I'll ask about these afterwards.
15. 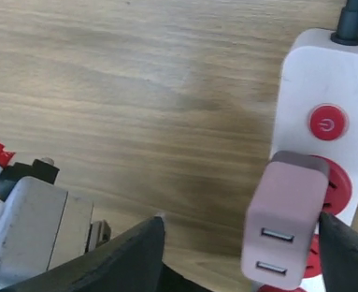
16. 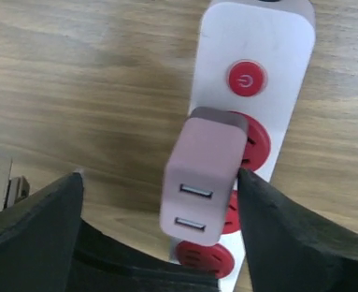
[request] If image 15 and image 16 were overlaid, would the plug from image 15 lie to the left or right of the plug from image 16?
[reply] Right.
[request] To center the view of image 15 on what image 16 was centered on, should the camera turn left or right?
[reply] Right.
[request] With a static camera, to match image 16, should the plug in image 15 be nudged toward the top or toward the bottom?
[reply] Toward the top.
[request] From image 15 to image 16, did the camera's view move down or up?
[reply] Down.
